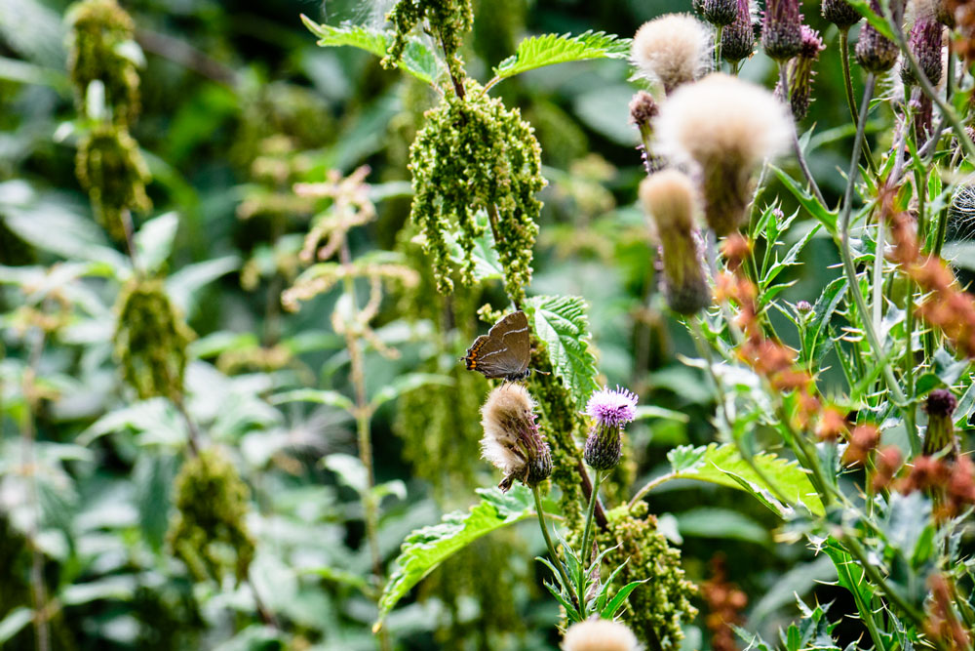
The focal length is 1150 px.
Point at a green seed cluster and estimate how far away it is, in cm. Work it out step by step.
Pixel: (476, 183)
Opposite edges: (468, 93), (509, 296)
Apparent size = sqrt((509 - 468)**2 + (296 - 93)**2) = 207 px
Actual size ~ 5.5 cm
Depth = focal length * actual size / apparent size = 1150 * 5.5 / 207 = 30.6 cm
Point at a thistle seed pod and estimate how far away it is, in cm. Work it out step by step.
Pixel: (723, 140)
Opposite edges: (720, 73), (727, 233)
Apparent size = sqrt((727 - 720)**2 + (233 - 73)**2) = 160 px
Actual size ~ 3.3 cm
Depth = focal length * actual size / apparent size = 1150 * 3.3 / 160 = 23.7 cm
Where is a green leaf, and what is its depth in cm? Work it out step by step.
Pixel: (741, 470)
Opposite edges: (667, 455), (815, 492)
Apparent size = sqrt((815 - 667)**2 + (492 - 455)**2) = 153 px
Actual size ~ 4.0 cm
Depth = focal length * actual size / apparent size = 1150 * 4.0 / 153 = 30.1 cm
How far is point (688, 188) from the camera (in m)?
0.24
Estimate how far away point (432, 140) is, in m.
0.30
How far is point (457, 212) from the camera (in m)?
0.30
